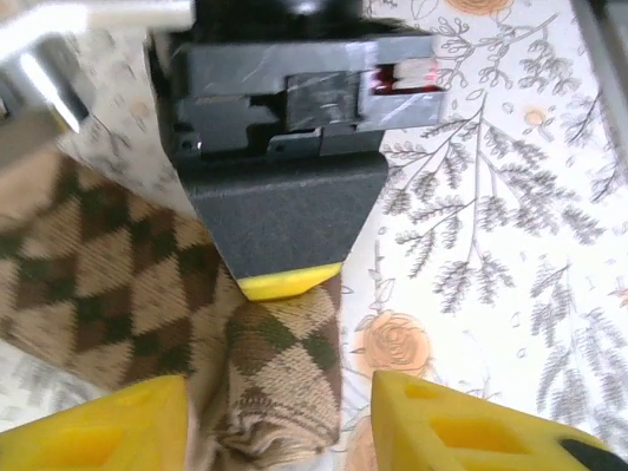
Q: In gripper-forward terms, how far away is the brown-and-tan checked sock at [110, 286] from the tips? In centimetres, please.
A: 9.0 centimetres forward.
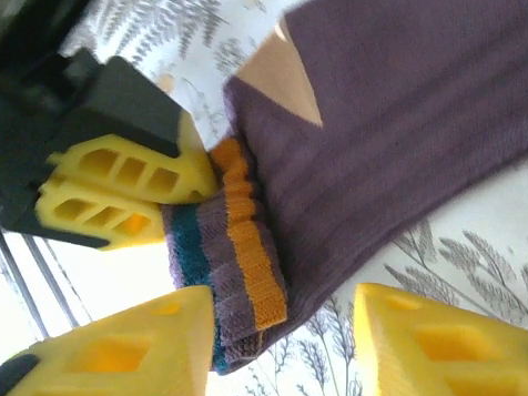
Q: In gripper-forward terms, how far away is the sock at [416, 77] from the tips? In centimetres, please.
A: 7.6 centimetres forward.
